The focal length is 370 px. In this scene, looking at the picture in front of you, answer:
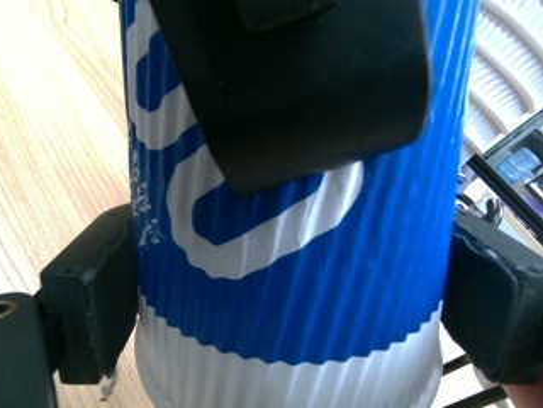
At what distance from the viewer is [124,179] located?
0.21 m

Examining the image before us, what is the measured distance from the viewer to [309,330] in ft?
0.20

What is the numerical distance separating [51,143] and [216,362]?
0.585 feet

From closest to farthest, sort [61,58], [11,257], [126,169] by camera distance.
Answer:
1. [11,257]
2. [126,169]
3. [61,58]

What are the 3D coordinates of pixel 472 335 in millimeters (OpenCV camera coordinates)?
(42, 27, 78)

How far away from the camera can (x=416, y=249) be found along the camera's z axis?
6.2cm

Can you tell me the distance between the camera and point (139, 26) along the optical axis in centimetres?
5.7

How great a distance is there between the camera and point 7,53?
0.704 ft

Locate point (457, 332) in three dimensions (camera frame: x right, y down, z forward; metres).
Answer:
(0.041, 0.028, 0.083)

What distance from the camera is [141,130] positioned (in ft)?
0.20

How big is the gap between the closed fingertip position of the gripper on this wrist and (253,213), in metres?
0.06

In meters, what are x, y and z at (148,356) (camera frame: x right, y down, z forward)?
(-0.025, 0.031, 0.074)

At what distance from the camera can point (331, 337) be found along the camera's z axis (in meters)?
0.06

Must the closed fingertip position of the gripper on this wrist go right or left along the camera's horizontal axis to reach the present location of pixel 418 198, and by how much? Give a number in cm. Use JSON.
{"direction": "right", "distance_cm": 2.0}

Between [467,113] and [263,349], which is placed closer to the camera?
[263,349]

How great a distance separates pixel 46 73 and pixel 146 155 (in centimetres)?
22.0

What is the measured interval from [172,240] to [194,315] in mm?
14

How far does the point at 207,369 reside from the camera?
65mm

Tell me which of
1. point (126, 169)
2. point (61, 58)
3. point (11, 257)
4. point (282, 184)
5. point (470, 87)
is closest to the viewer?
point (282, 184)

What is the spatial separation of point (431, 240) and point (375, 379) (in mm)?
27

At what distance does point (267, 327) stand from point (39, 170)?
165 mm

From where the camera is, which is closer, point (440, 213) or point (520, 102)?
point (440, 213)

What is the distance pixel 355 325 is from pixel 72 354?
5.2 centimetres

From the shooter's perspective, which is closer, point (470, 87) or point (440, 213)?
point (440, 213)

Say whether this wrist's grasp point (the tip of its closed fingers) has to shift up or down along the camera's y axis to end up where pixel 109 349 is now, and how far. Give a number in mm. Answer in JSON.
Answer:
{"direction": "down", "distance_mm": 20}

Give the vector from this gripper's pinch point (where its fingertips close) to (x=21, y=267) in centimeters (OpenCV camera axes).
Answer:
(-10.1, 1.7, 2.6)

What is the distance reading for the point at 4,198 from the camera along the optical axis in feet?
0.50
